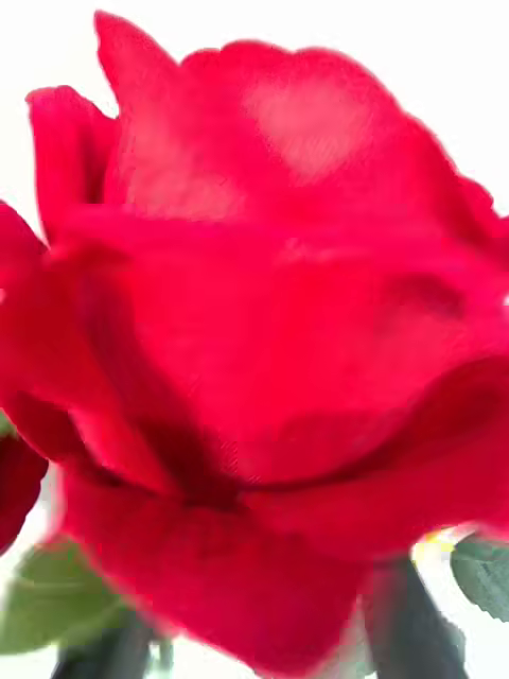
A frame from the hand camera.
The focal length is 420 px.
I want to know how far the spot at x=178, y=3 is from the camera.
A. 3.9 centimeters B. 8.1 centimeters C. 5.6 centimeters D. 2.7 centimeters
B.
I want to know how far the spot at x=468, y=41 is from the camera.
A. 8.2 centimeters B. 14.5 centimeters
A.
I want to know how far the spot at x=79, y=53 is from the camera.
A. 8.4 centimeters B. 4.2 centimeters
A.
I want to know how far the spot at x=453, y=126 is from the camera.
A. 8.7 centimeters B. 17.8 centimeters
A.
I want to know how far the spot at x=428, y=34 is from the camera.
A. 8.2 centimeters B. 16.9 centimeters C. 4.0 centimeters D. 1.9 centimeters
A.
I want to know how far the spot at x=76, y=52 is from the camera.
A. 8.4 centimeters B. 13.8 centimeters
A.
